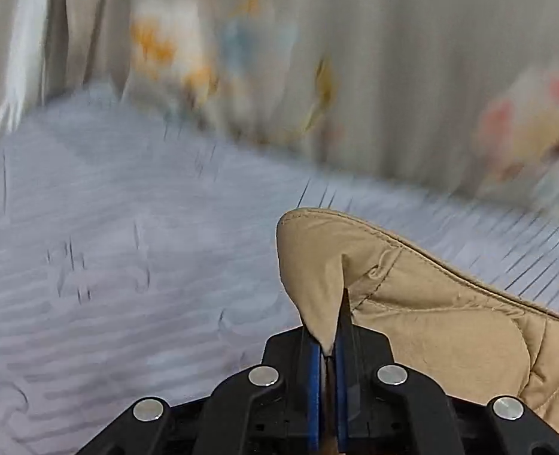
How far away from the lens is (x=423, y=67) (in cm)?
40.8

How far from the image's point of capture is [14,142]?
1.331 feet

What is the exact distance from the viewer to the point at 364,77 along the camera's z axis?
1.466 ft

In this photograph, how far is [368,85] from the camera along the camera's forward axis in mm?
453

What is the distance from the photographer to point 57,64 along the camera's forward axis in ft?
1.564

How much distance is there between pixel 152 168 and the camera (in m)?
0.449

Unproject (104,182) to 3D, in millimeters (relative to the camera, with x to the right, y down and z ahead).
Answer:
(-210, -51, 407)

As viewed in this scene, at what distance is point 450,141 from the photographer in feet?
1.505

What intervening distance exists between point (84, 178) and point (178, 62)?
0.756ft

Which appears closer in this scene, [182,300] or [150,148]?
[182,300]

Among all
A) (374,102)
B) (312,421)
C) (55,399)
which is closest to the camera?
(312,421)

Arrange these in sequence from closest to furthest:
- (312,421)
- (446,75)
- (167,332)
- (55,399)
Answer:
(312,421), (55,399), (167,332), (446,75)

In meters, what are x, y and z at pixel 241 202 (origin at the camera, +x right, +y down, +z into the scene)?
(-0.049, -0.032, 0.472)

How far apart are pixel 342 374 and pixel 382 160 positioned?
0.478 metres

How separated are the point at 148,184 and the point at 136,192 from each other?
21 mm

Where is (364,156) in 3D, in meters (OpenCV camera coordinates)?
(0.123, -0.103, 0.528)

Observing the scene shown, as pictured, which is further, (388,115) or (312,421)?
(388,115)

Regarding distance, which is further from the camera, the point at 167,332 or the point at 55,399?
the point at 167,332

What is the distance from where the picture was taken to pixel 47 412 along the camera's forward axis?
8.89 inches

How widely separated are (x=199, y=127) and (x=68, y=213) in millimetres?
269

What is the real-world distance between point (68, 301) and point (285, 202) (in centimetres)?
29.9

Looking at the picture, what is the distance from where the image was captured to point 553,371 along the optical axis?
162 millimetres

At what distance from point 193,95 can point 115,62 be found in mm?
151
